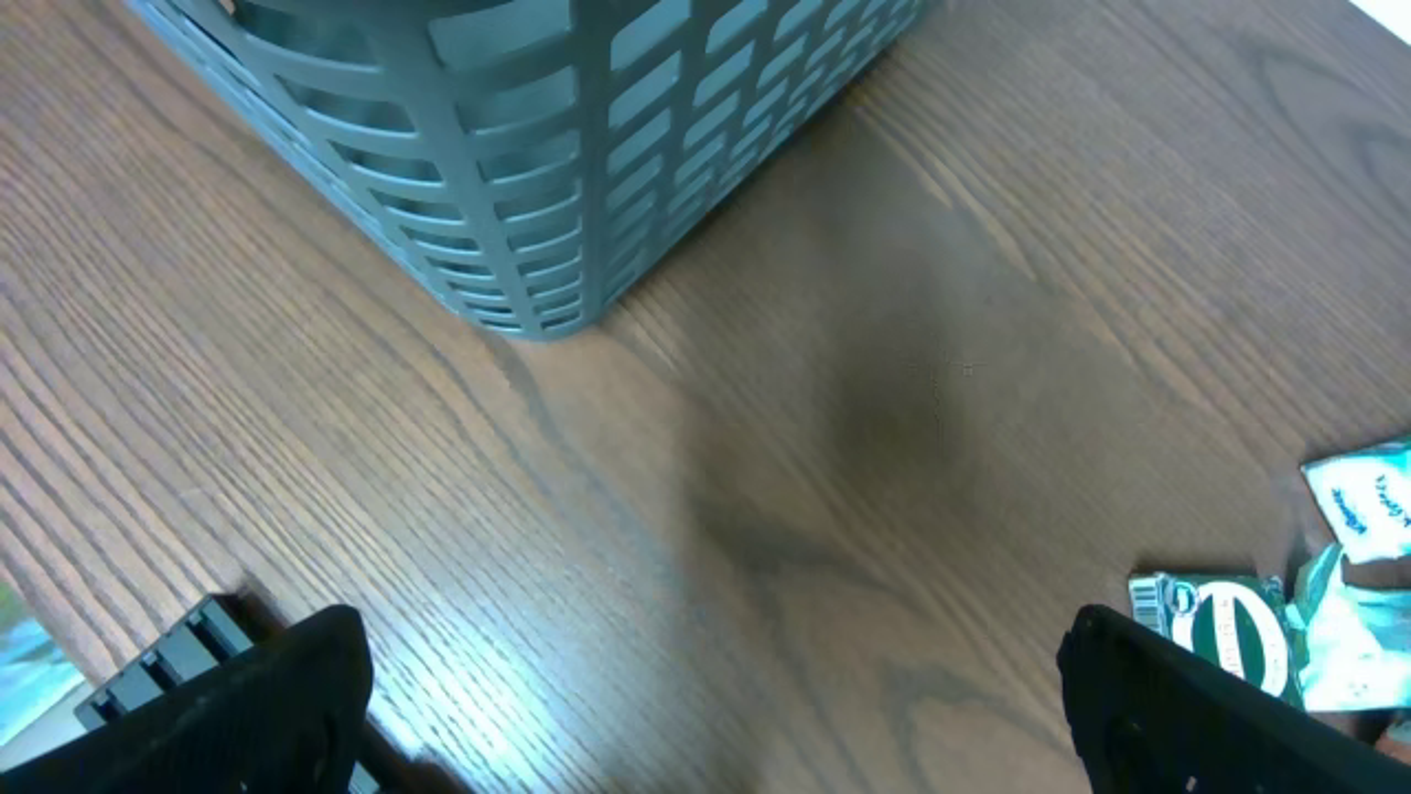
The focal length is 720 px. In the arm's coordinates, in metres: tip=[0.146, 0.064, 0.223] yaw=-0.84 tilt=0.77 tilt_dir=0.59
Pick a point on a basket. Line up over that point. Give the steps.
Basket: at (521, 133)
Spot straight below the gripper: (637, 632)
Gap right in the picture ≈ -0.038 m
Gap up in the picture ≈ 0.109 m
Picture right, in the arm's axes = (cos(yaw), sin(yaw)) = (cos(-0.84), sin(-0.84)) = (0.667, -0.745)
Picture up, in the arm's axes = (-sin(yaw), cos(yaw)) = (0.745, 0.667)
Move = gap right × picture right + gap up × picture up = -0.038 × (0.667, -0.745) + 0.109 × (0.745, 0.667) = (0.056, 0.101) m
Target = tip + move = (0.146, 0.064) + (0.056, 0.101) = (0.202, 0.165) m
Length of the move = √(0.056² + 0.101²) = 0.115 m
Lined up before the move (within 0.02 m)? 0.115 ≥ 0.02, so no
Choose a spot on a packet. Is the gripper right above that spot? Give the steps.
Packet: at (1218, 614)
Spot straight below the gripper: (637, 632)
Gap right in the picture ≈ 0.267 m
Gap up in the picture ≈ 0.008 m
Picture right, in the arm's axes = (cos(yaw), sin(yaw)) = (cos(-0.84), sin(-0.84)) = (0.667, -0.745)
Picture up, in the arm's axes = (-sin(yaw), cos(yaw)) = (0.745, 0.667)
Move = gap right × picture right + gap up × picture up = 0.267 × (0.667, -0.745) + 0.008 × (0.745, 0.667) = (0.184, -0.194) m
Target = tip + move = (0.146, 0.064) + (0.184, -0.194) = (0.330, -0.130) m
Length of the move = √(0.184² + (-0.194)²) = 0.267 m
Lined up (within 0.02 m)? 0.267 ≥ 0.02, so no
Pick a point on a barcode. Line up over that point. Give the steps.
Barcode: at (1143, 587)
Spot straight below the gripper: (637, 632)
Gap right in the picture ≈ 0.238 m
Gap up in the picture ≈ 0.020 m
Picture right, in the arm's axes = (cos(yaw), sin(yaw)) = (cos(-0.84), sin(-0.84)) = (0.667, -0.745)
Picture up, in the arm's axes = (-sin(yaw), cos(yaw)) = (0.745, 0.667)
Move = gap right × picture right + gap up × picture up = 0.238 × (0.667, -0.745) + 0.020 × (0.745, 0.667) = (0.174, -0.164) m
Target = tip + move = (0.146, 0.064) + (0.174, -0.164) = (0.320, -0.100) m
Length of the move = √(0.174² + (-0.164)²) = 0.239 m
Lined up before the move (within 0.02 m)? 0.239 ≥ 0.02, so no
